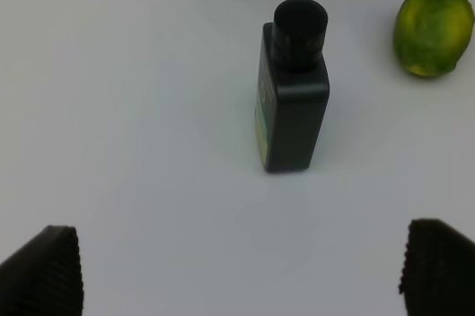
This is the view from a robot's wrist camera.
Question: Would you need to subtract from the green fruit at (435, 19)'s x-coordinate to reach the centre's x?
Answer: Yes

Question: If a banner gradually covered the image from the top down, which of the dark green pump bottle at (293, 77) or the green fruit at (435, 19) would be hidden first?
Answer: The green fruit

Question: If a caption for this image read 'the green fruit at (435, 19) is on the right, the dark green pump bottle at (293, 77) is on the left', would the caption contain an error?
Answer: No

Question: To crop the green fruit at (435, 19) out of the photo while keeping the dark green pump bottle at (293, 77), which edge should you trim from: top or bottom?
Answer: Top

